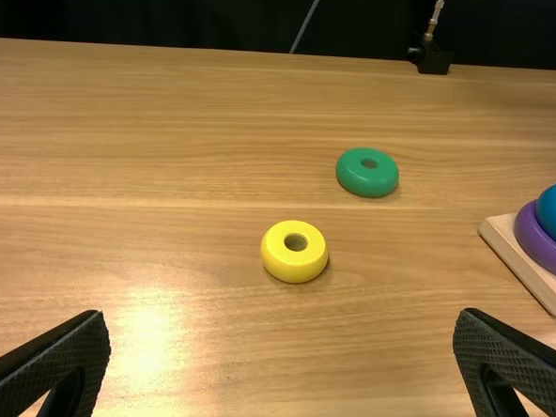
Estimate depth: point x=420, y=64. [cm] roughly 55.7 cm
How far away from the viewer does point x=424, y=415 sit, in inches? roughly 7.9 in
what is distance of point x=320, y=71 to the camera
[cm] roughly 53.2 cm
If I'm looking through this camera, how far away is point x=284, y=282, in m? roughly 0.257 m
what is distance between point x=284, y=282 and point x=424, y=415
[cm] roughly 11.3 cm
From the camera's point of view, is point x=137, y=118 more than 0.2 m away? yep
